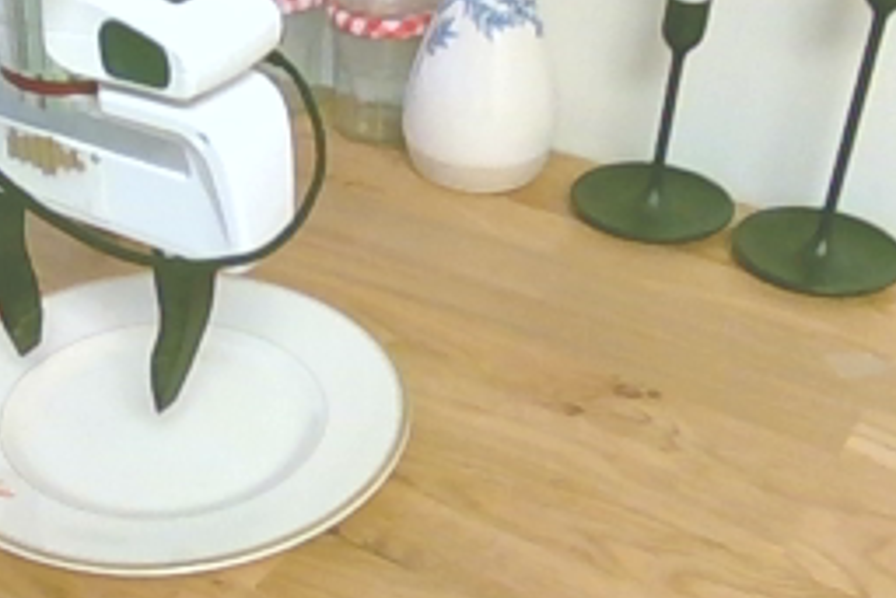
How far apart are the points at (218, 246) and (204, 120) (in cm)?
5.7
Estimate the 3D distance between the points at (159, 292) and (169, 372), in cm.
4.2
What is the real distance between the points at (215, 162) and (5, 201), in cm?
14.2
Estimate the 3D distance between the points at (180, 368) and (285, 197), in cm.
10.8
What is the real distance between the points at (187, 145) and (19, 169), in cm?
9.9
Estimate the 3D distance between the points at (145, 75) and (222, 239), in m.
0.074
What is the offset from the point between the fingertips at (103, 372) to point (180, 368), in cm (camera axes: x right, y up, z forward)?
4.1, -0.1, -4.0
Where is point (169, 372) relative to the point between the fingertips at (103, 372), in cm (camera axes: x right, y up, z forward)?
3.6, -0.3, -4.5
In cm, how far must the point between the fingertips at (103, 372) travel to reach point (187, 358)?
5.9
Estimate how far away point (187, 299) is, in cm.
60.3
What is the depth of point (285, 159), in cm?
55.6
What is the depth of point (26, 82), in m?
0.554
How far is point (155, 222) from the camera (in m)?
0.573
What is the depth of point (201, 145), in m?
0.528
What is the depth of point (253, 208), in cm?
54.6
